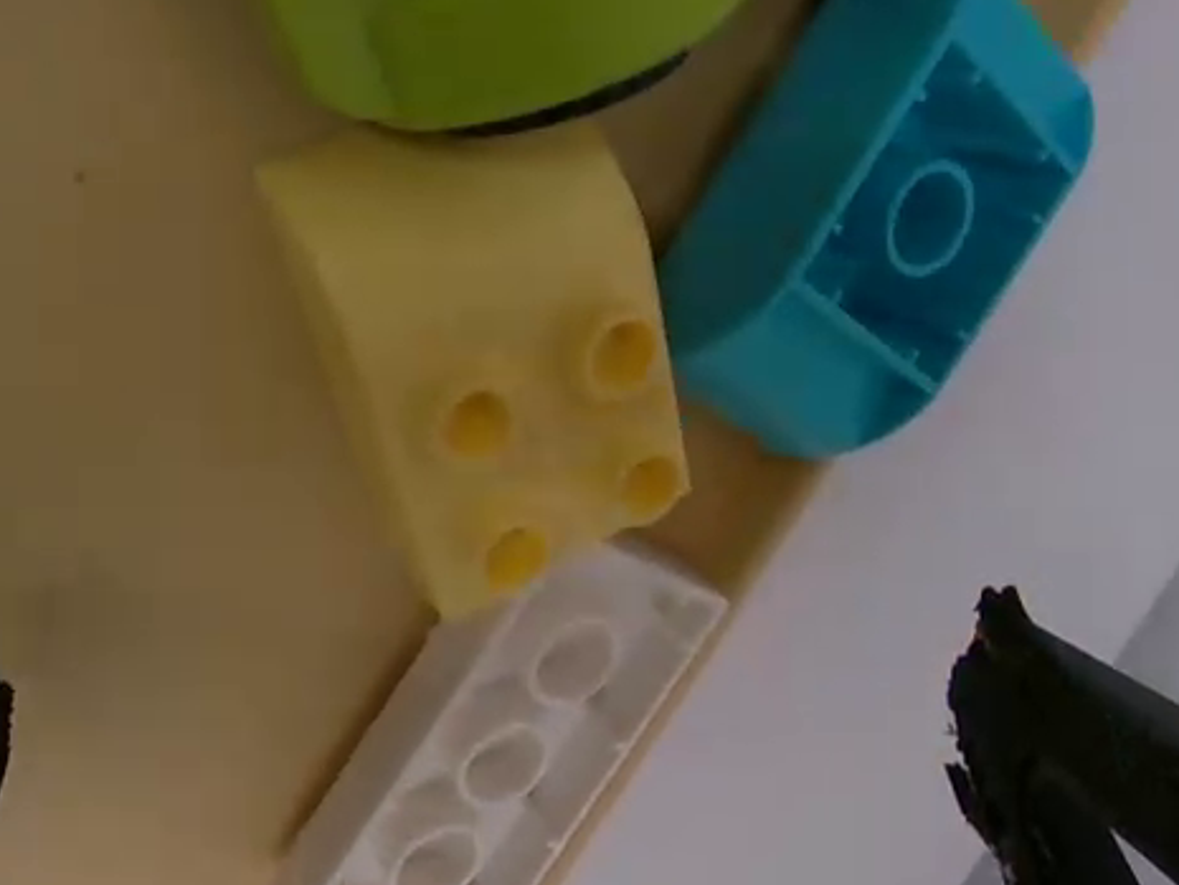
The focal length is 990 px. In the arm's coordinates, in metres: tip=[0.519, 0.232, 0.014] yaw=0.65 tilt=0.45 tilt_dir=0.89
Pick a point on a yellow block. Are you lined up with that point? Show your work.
Yellow block: at (396, 292)
Where the gripper would land: (430, 615)
Offset right in the image ≈ -0.002 m
Offset up in the image ≈ 0.035 m
Image right, in the arm's axes = (cos(yaw), sin(yaw)) = (cos(0.65), sin(0.65)) = (0.796, 0.605)
Image up, in the arm's axes = (-sin(yaw), cos(yaw)) = (-0.605, 0.796)
Move = offset right × image right + offset up × image up = -0.002 × (0.796, 0.605) + 0.035 × (-0.605, 0.796) = (-0.023, 0.027) m
Target = tip + move = (0.519, 0.232) + (-0.023, 0.027) = (0.496, 0.259) m
Distance to move = √((-0.023)² + 0.027²) = 0.035 m
Lined up (within 0.02 m)? 0.035 ≥ 0.02, so no
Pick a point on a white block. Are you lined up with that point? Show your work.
White block: at (495, 713)
Where the gripper would land: (430, 615)
Offset right in the image ≈ 0.012 m
Offset up in the image ≈ -0.024 m
Image right, in the arm's axes = (cos(yaw), sin(yaw)) = (cos(0.65), sin(0.65)) = (0.796, 0.605)
Image up, in the arm's axes = (-sin(yaw), cos(yaw)) = (-0.605, 0.796)
Move = offset right × image right + offset up × image up = 0.012 × (0.796, 0.605) + (-0.024) × (-0.605, 0.796) = (0.024, -0.012) m
Target = tip + move = (0.519, 0.232) + (0.024, -0.012) = (0.543, 0.220) m
Distance to move = √(0.024² + (-0.012)²) = 0.027 m
Lined up (within 0.02 m)? 0.027 ≥ 0.02, so no
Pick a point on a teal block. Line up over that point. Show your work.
Teal block: at (799, 204)
Where the gripper would land: (430, 615)
Offset right in the image ≈ 0.044 m
Offset up in the image ≈ 0.040 m
Image right, in the arm's axes = (cos(yaw), sin(yaw)) = (cos(0.65), sin(0.65)) = (0.796, 0.605)
Image up, in the arm's axes = (-sin(yaw), cos(yaw)) = (-0.605, 0.796)
Move = offset right × image right + offset up × image up = 0.044 × (0.796, 0.605) + 0.040 × (-0.605, 0.796) = (0.011, 0.058) m
Target = tip + move = (0.519, 0.232) + (0.011, 0.058) = (0.530, 0.290) m
Distance to move = √(0.011² + 0.058²) = 0.059 m
Lined up to begin with (within 0.02 m)? 0.059 ≥ 0.02, so no
